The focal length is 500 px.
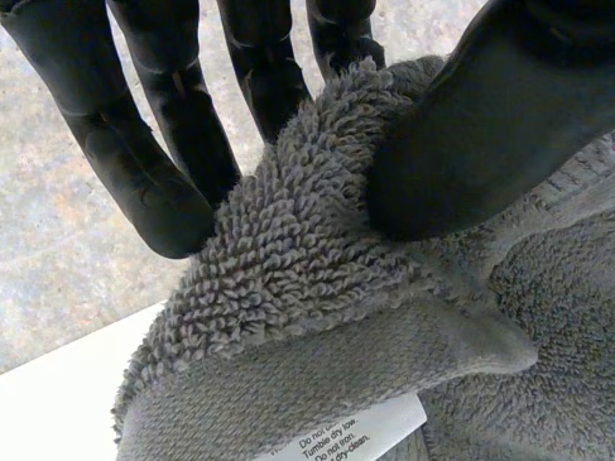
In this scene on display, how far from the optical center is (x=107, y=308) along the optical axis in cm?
64.0

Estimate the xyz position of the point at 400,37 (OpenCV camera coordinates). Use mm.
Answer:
(132, -272, 707)

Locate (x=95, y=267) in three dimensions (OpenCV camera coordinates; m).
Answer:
(-0.267, 0.047, 0.628)

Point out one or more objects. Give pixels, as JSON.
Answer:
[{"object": "towel", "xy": [293, 265]}, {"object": "care label", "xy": [327, 460]}]

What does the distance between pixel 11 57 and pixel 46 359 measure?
0.354 m

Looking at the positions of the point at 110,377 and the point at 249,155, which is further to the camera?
the point at 249,155

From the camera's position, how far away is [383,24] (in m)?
0.696

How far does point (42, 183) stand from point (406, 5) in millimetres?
531

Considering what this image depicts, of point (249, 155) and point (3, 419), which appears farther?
point (249, 155)

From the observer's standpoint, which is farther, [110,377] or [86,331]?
[86,331]

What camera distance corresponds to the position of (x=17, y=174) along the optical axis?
58.7cm

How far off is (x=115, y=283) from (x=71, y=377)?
0.148 meters

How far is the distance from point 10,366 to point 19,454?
26.0 centimetres

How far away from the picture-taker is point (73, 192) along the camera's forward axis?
60.8 cm

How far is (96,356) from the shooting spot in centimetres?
54.9

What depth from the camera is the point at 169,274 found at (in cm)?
65.7

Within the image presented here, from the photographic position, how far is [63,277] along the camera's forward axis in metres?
0.619

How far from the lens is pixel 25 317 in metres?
0.613
